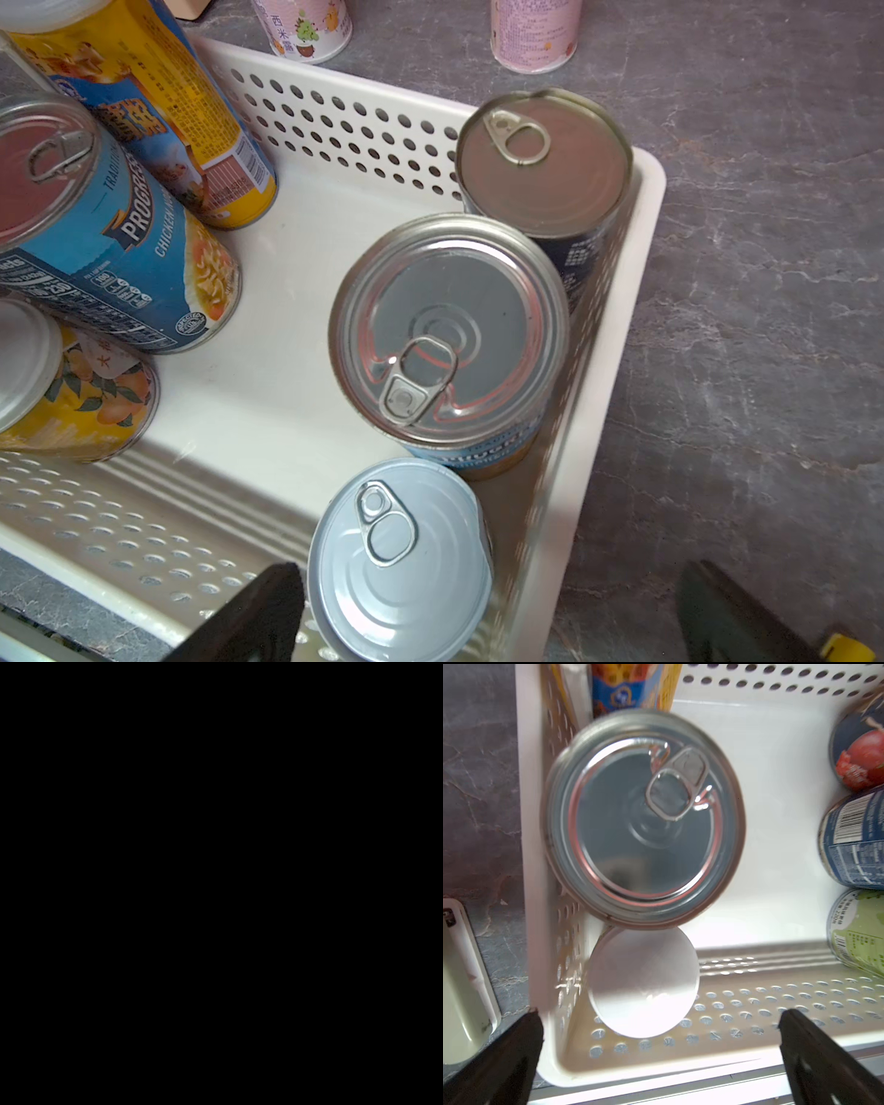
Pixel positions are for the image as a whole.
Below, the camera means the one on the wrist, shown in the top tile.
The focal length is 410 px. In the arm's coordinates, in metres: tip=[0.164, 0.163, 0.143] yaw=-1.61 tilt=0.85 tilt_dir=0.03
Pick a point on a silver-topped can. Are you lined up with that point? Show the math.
Silver-topped can: pixel (450, 328)
Going straight down, the gripper lands at: (497, 566)
Error right in the picture ≈ -0.015 m
Error up in the picture ≈ 0.075 m
Picture right, in the arm's axes = (cos(yaw), sin(yaw)) = (cos(-1.61), sin(-1.61)) = (-0.039, -0.999)
Picture up, in the arm's axes = (-sin(yaw), cos(yaw)) = (0.999, -0.039)
Move = error right × picture right + error up × picture up = -0.015 × (-0.039, -0.999) + 0.075 × (0.999, -0.039) = (0.076, 0.012) m
Target = tip + move = (0.164, 0.163) + (0.076, 0.012) = (0.240, 0.175) m
Length of the move = √(0.076² + 0.012²) = 0.077 m
Lined up (within 0.02 m)? 0.077 ≥ 0.02, so no
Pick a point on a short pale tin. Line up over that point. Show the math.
Short pale tin: pixel (400, 566)
Going straight down, the gripper lands at: (497, 566)
Error right in the picture ≈ -0.039 m
Error up in the picture ≈ -0.001 m
Picture right, in the arm's axes = (cos(yaw), sin(yaw)) = (cos(-1.61), sin(-1.61)) = (-0.039, -0.999)
Picture up, in the arm's axes = (-sin(yaw), cos(yaw)) = (0.999, -0.039)
Move = error right × picture right + error up × picture up = -0.039 × (-0.039, -0.999) + (-0.001) × (0.999, -0.039) = (0.001, 0.039) m
Target = tip + move = (0.164, 0.163) + (0.001, 0.039) = (0.165, 0.202) m
Length of the move = √(0.001² + 0.039²) = 0.039 m
Lined up already (within 0.02 m)? 0.039 ≥ 0.02, so no
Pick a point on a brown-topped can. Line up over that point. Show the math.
Brown-topped can: pixel (543, 157)
Going straight down, the gripper lands at: (497, 566)
Error right in the picture ≈ 0.022 m
Error up in the picture ≈ 0.148 m
Picture right, in the arm's axes = (cos(yaw), sin(yaw)) = (cos(-1.61), sin(-1.61)) = (-0.039, -0.999)
Picture up, in the arm's axes = (-sin(yaw), cos(yaw)) = (0.999, -0.039)
Move = error right × picture right + error up × picture up = 0.022 × (-0.039, -0.999) + 0.148 × (0.999, -0.039) = (0.147, -0.028) m
Target = tip + move = (0.164, 0.163) + (0.147, -0.028) = (0.311, 0.135) m
Length of the move = √(0.147² + (-0.028)²) = 0.150 m
Lined up already (within 0.02 m)? 0.150 ≥ 0.02, so no
